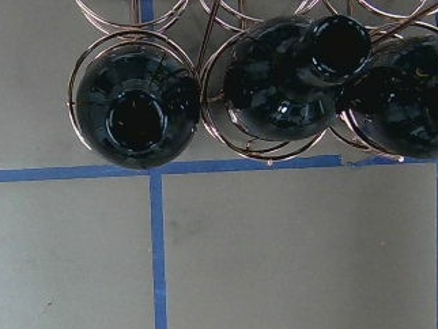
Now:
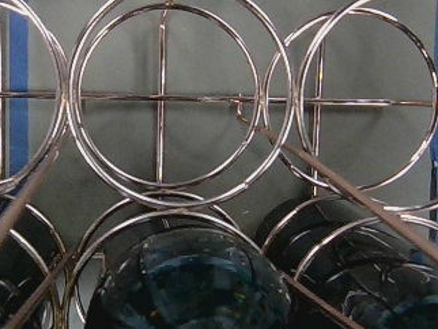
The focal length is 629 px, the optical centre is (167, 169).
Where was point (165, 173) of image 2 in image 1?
hidden
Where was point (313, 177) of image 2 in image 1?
hidden
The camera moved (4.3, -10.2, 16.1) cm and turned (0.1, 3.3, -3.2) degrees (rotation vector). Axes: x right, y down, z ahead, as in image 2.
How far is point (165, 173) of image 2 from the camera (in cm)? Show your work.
Same point in image 1: hidden, so can't triangulate
Depth by eye: about 34.7 cm
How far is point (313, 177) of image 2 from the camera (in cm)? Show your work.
Same point in image 1: hidden, so can't triangulate
Depth by eye: about 34.8 cm
